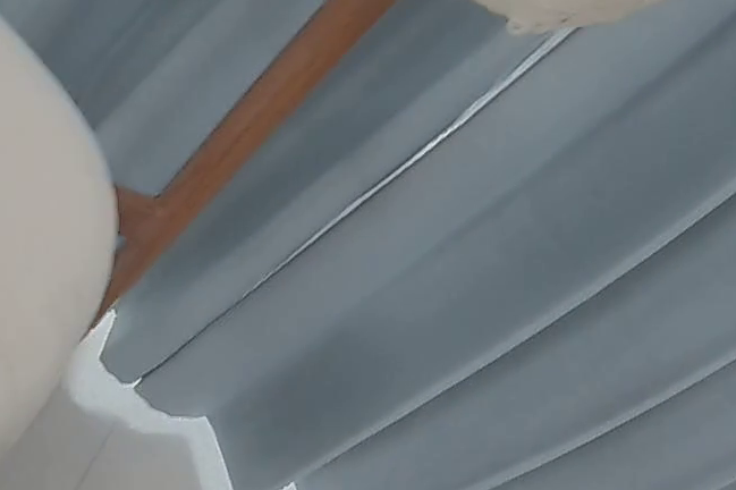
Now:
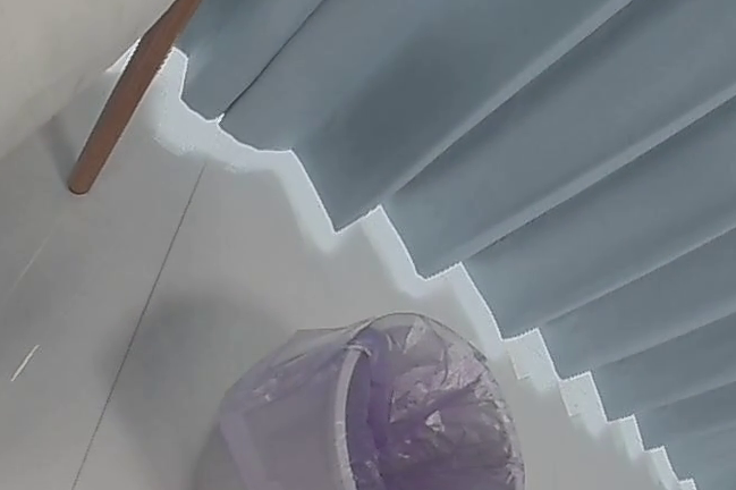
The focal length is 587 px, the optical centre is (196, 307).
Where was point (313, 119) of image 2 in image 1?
[228, 395]
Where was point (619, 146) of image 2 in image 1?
[529, 454]
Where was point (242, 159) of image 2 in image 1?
[153, 423]
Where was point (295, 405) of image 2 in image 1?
out of view
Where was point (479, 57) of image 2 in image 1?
[394, 363]
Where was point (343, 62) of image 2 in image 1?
[261, 352]
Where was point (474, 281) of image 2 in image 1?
out of view
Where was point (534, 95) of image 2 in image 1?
[450, 394]
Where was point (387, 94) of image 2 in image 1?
[303, 383]
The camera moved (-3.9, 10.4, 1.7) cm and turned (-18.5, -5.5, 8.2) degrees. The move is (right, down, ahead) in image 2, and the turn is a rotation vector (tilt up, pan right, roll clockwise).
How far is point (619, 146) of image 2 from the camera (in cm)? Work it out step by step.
Match in image 1: (529, 454)
Lens distortion: too large to triangulate
Depth ≈ 60.9 cm
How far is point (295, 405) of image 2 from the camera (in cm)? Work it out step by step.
Match in image 1: out of view, so can't triangulate
Depth ≈ 40.9 cm
